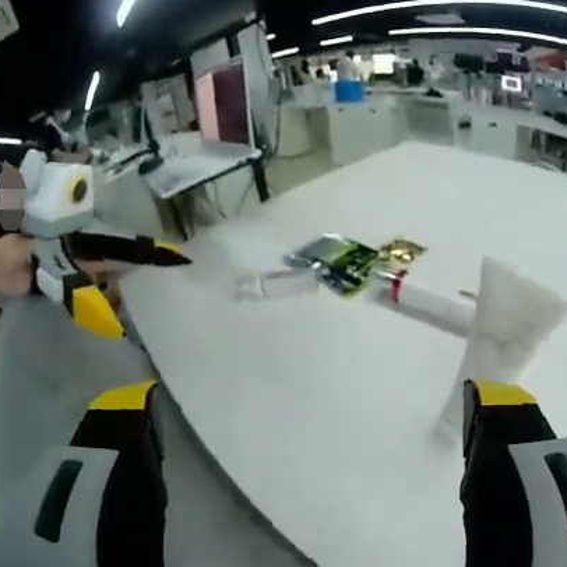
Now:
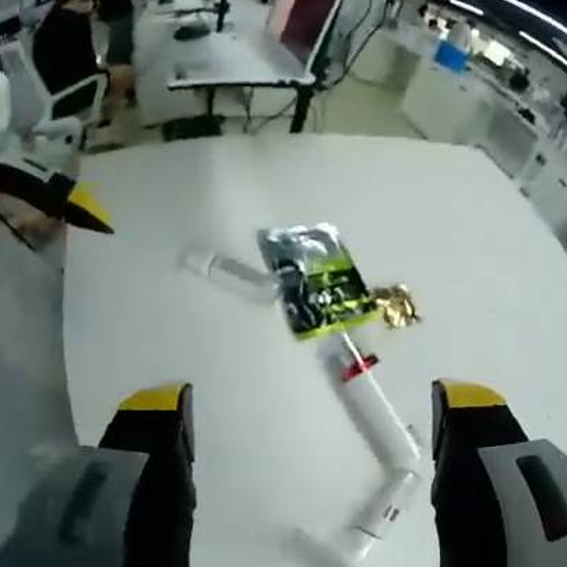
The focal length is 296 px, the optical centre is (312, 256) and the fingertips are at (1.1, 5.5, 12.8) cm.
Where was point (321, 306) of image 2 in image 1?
[352, 273]
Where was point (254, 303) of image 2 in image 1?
[304, 293]
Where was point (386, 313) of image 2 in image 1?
[398, 256]
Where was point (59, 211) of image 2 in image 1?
[147, 259]
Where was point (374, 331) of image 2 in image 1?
[397, 266]
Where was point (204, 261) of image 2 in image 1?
[255, 282]
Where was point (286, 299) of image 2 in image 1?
[326, 279]
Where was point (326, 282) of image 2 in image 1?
[347, 260]
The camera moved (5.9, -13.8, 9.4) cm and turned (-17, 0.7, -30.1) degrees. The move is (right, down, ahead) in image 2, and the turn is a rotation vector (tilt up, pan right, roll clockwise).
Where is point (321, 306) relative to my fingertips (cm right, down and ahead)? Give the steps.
Match in image 1: (352, 273)
Lens distortion: small
With the camera's turn undone = (352, 273) rotated by (17, -0.7, 30.1) degrees = (358, 205)
Disparity in y = 205 - 306 = -101 px
Pixels from centre = 205 - 256 = -51 px
Depth = (focal length · move down - pixels from centre · move ahead) / disparity = (296 · (-13.8) - (-51) · 9.4) / (-101) = (-4084.8 - (-479.4)) / (-101) = -3605.4 / (-101) = 35.7 cm
Right of the camera = (x - centre x) · depth / focal length = (321 - 312) · 35.7 / 296 = 1.1 cm
Down from the camera = (y - centre y) · depth / focal length = (306 - 256) · 35.7 / 296 = 6.0 cm
Offset = (right, down, depth) - fingertips = (1.1, 6.0, 35.7) - (1.1, 5.5, 12.8) = (0.0, 0.5, 22.9) cm
Between the fingers? no
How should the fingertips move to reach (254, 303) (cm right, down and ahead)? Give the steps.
Match in image 1: (304, 293)
Lens distortion: small
With the camera's turn undone = (304, 293) rotated by (17, -0.7, 30.1) degrees = (306, 198)
Disparity in y = 198 - 303 = -105 px
Pixels from centre = 198 - 256 = -58 px
Depth = (focal length · move down - pixels from centre · move ahead) / disparity = (296 · (-13.8) - (-58) · 9.4) / (-105) = (-4084.8 - (-545.2)) / (-105) = -3539.6 / (-105) = 33.7 cm
Right of the camera ≈ -6.7 cm
Down from the camera ≈ 5.6 cm
Offset = (right, down, depth) - fingertips = (-6.7, 5.6, 33.7) - (1.1, 5.5, 12.8) = (-7.8, 0.1, 20.9) cm
Between the fingers? no
